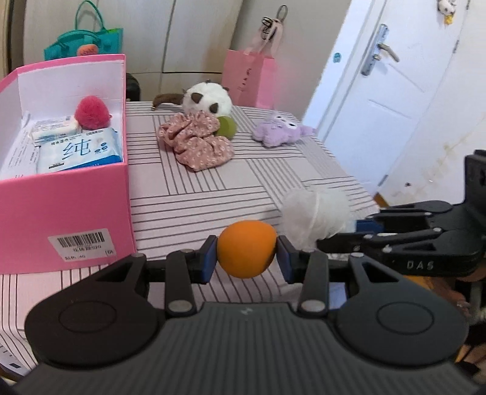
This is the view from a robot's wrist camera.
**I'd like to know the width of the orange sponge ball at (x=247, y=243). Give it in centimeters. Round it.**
4 centimeters

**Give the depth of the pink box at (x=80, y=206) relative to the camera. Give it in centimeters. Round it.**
11 centimeters

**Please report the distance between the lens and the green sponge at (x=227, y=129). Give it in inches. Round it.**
14 inches

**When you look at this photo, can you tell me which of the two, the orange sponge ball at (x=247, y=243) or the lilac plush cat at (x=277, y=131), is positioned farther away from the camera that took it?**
The lilac plush cat

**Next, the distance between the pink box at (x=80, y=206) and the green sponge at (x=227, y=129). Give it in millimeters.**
266 millimeters

